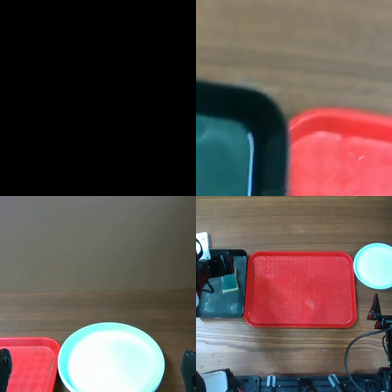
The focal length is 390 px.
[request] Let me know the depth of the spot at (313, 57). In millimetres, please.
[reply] around 308 mm
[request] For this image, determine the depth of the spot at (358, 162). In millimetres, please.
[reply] around 291 mm
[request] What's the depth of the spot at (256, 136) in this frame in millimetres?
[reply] around 256 mm
